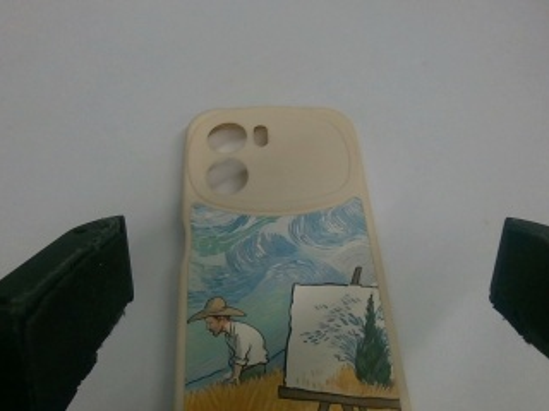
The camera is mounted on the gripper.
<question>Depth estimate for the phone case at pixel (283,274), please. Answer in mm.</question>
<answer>152 millimetres or so.</answer>
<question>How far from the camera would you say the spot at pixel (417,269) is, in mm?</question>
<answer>Close to 165 millimetres.</answer>
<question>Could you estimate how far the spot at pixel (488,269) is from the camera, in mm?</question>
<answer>Depth: 167 millimetres.</answer>
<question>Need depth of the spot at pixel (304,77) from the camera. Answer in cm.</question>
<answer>21.4 centimetres from the camera.</answer>
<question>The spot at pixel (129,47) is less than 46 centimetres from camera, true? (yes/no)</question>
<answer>Yes</answer>
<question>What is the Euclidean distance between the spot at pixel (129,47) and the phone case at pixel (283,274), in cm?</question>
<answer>Approximately 16.4 centimetres.</answer>
